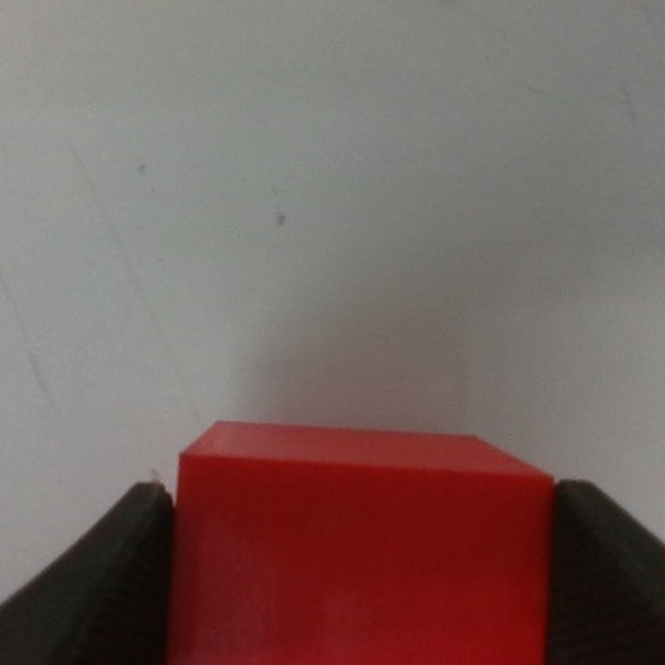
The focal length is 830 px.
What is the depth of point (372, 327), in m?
0.164
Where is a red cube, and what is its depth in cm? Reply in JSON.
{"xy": [362, 536], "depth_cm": 10.7}
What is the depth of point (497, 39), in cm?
16.7
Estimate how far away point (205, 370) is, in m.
0.163
